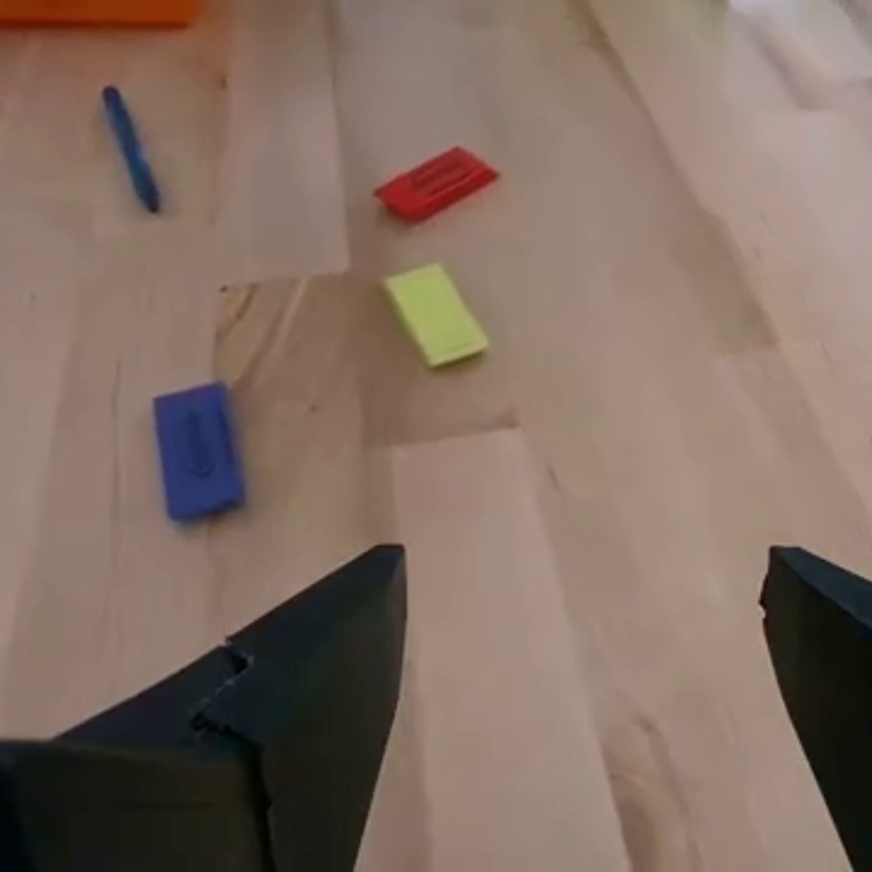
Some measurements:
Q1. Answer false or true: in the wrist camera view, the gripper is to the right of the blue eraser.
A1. true

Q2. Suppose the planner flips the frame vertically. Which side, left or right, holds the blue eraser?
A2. left

